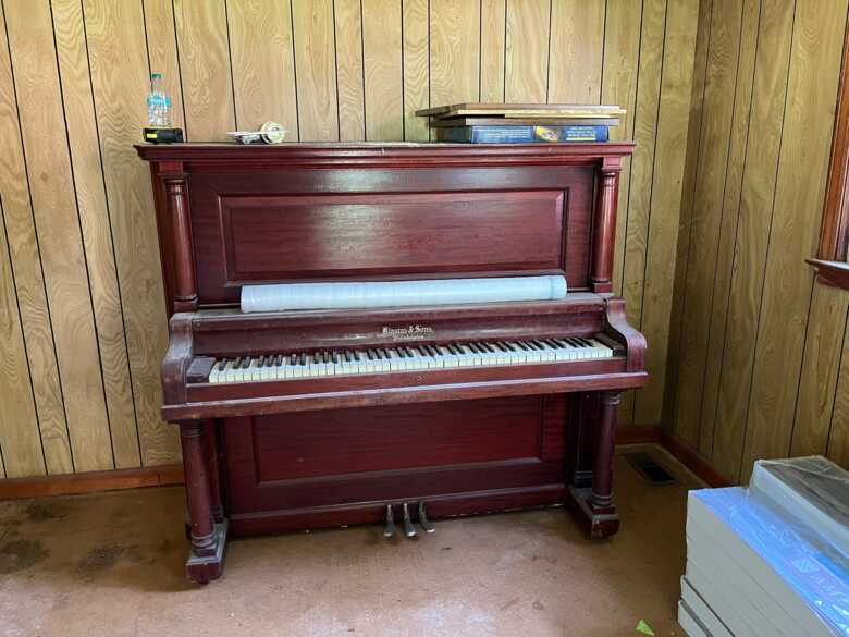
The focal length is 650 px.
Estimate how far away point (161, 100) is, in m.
2.076
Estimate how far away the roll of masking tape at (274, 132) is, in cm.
202.7
